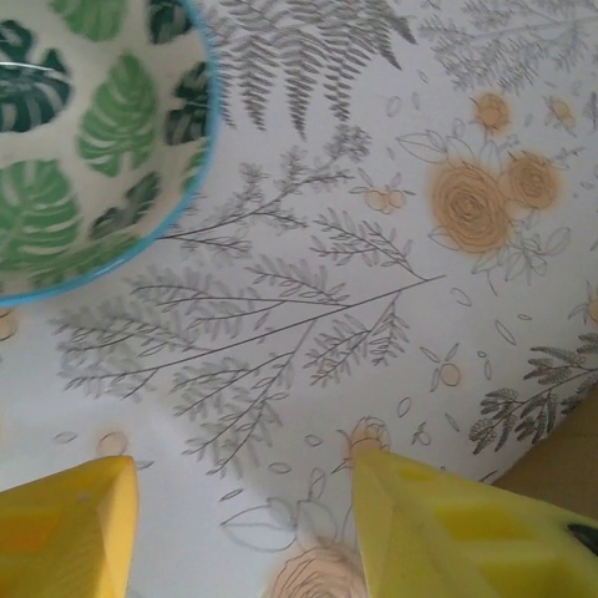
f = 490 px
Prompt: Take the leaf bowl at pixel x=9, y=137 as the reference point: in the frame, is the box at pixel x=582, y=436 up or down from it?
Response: down

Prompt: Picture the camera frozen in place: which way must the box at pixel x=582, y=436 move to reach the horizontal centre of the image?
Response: left

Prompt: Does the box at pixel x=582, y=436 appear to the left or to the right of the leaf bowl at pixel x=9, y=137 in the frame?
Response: right

